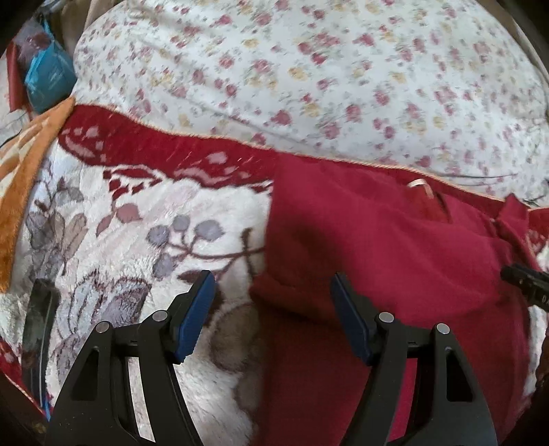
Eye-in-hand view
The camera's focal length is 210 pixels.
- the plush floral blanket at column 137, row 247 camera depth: 6.5 inches
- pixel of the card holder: not found
